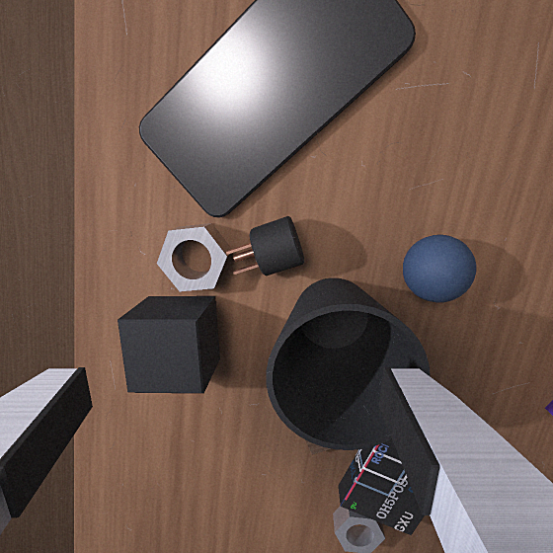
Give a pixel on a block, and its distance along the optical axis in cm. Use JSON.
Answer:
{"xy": [170, 345], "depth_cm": 21.8}

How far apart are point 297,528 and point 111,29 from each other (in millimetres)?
372

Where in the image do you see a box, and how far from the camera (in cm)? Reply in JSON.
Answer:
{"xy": [380, 489], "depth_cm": 26.3}

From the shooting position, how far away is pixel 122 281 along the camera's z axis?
26.1 cm

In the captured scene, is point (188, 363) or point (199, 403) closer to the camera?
point (188, 363)

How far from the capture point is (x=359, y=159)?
23.0 centimetres

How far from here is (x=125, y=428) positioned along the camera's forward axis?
0.952ft

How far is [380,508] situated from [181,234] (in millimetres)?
232

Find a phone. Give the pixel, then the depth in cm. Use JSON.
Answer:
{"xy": [270, 91], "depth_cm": 21.6}

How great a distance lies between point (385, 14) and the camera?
203 millimetres

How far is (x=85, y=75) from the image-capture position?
229 millimetres

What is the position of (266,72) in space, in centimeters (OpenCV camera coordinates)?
(-0.6, -11.5, 21.4)

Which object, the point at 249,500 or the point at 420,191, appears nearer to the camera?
the point at 420,191

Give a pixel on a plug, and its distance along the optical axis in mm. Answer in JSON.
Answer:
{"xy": [272, 247], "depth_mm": 210}

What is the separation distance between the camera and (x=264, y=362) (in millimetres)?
268

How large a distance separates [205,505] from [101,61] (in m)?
0.324

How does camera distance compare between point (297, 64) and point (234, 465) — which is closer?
point (297, 64)

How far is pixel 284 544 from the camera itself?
307 mm

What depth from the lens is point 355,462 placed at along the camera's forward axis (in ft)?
0.902

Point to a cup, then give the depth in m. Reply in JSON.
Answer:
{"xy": [338, 365], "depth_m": 0.239}

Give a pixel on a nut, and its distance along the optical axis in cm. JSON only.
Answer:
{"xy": [178, 264], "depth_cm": 24.2}

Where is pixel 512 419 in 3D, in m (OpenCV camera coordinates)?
(0.165, 0.100, 0.265)

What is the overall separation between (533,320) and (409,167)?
5.11 inches
